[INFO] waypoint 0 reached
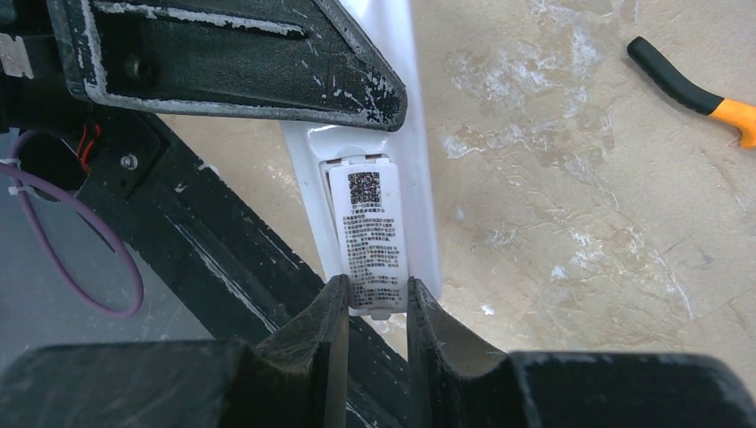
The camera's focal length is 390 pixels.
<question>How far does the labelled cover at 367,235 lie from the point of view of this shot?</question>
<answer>138 mm</answer>
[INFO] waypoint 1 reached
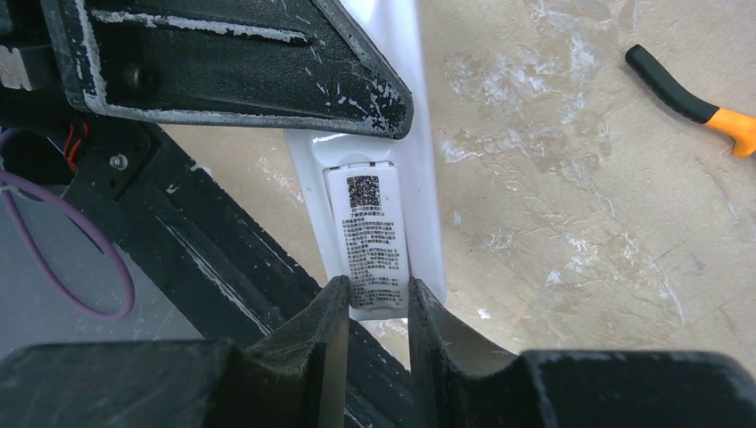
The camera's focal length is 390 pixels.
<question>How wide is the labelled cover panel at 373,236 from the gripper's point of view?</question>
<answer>24 mm</answer>
